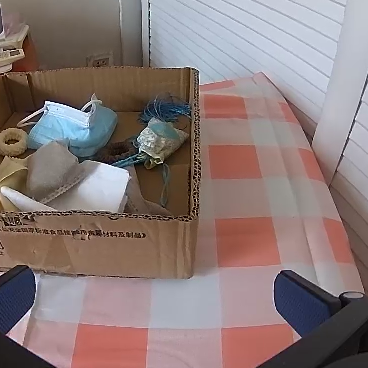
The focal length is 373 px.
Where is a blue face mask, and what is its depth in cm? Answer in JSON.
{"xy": [74, 127], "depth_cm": 37.8}
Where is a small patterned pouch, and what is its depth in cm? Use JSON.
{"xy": [162, 141], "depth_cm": 37.5}
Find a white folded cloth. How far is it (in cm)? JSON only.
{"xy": [98, 188], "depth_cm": 32.7}
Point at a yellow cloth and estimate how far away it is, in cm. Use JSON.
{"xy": [1, 186], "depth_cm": 31.6}
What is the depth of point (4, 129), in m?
0.419
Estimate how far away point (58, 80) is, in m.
0.448
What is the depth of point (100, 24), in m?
1.028
